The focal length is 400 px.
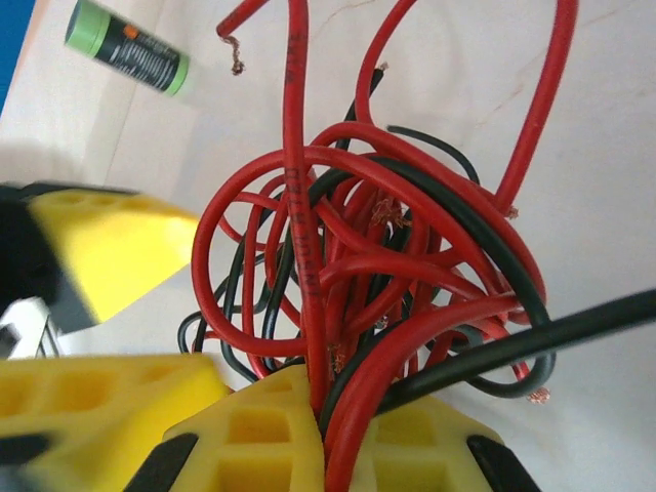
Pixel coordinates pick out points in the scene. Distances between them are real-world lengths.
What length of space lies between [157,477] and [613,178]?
15.6 centimetres

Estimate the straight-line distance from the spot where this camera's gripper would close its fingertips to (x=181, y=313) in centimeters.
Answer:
26.4

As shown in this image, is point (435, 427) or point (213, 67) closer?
point (435, 427)

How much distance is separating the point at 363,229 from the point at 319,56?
218 millimetres

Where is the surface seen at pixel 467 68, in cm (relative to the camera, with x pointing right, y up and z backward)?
(6.6, 8.3, -18.7)

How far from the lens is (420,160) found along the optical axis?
0.08 m

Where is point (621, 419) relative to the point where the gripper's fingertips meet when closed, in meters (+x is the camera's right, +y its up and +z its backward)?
(0.088, -0.019, -0.027)

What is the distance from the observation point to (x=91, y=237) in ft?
0.51

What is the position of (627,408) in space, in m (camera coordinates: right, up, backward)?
(0.091, -0.049, -0.121)

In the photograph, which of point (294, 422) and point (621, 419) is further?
point (621, 419)

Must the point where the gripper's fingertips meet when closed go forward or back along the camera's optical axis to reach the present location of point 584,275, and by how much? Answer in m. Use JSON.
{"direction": "forward", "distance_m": 0.042}

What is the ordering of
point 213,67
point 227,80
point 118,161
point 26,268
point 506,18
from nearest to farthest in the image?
point 26,268, point 506,18, point 227,80, point 213,67, point 118,161

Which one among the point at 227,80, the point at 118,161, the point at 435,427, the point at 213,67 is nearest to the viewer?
the point at 435,427

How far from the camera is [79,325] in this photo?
17.0 centimetres

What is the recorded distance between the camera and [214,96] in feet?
1.23

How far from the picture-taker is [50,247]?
0.502 ft

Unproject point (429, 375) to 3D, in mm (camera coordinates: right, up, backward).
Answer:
(16, -20, -62)

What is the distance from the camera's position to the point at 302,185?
7.7cm

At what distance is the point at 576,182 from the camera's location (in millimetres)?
144

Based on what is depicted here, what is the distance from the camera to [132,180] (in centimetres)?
49.2

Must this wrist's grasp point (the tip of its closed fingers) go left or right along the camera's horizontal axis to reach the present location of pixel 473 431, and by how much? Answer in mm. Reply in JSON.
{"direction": "right", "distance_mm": 22}

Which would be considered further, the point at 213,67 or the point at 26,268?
the point at 213,67

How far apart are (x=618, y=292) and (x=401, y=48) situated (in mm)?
162

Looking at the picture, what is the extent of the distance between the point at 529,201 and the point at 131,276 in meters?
0.16

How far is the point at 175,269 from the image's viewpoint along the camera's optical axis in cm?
17.0

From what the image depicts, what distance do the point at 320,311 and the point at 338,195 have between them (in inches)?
1.19

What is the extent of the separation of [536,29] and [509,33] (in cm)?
1.1
